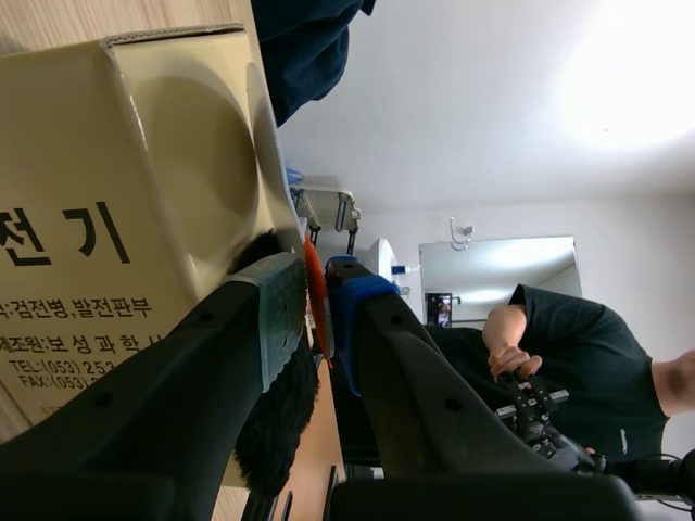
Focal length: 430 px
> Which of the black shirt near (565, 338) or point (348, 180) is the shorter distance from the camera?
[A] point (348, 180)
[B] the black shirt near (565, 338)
B
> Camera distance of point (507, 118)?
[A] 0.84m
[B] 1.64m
B
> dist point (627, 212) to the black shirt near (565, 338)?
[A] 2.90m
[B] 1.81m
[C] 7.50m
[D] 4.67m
B
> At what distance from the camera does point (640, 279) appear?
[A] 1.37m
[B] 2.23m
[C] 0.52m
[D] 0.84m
B
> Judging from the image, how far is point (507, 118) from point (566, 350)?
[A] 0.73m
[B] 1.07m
B
